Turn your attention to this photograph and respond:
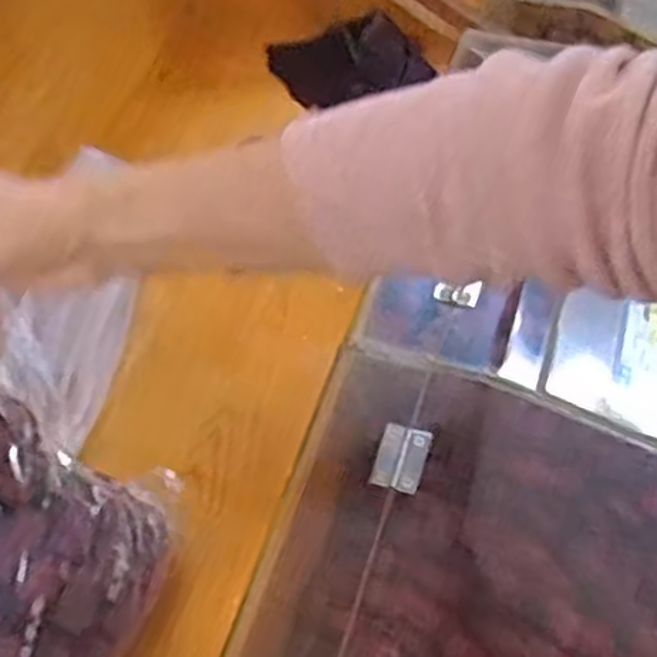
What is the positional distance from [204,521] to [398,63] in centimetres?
39.7

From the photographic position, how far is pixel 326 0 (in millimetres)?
713

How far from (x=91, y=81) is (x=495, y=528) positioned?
454 mm

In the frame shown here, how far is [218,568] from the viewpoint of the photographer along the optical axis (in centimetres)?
57.7

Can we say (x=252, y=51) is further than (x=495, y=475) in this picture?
Yes

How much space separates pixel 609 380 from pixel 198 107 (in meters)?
0.41

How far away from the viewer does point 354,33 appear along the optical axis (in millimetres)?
724

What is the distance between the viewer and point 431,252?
0.36 meters

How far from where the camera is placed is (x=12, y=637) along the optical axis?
1.484 ft

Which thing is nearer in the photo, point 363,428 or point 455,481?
point 455,481

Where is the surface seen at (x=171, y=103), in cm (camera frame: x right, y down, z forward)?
(-13.2, -19.2, 74.7)

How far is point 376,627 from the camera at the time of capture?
2.034ft

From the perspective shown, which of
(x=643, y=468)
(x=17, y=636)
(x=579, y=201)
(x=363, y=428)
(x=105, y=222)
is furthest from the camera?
(x=363, y=428)

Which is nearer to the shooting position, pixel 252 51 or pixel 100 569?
pixel 100 569

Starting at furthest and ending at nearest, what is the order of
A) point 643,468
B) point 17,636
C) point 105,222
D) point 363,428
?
point 363,428 → point 643,468 → point 17,636 → point 105,222

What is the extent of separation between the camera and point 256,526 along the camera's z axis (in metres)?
0.59

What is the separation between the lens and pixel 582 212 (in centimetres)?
31.4

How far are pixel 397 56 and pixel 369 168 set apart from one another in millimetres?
415

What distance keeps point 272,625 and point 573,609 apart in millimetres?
220

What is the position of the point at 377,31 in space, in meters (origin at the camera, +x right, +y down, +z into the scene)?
(0.040, -0.252, 0.720)

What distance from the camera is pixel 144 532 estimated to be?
51.1 centimetres

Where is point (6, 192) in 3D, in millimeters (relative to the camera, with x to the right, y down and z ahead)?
(-137, -61, 399)

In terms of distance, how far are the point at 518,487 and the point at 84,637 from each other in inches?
11.54
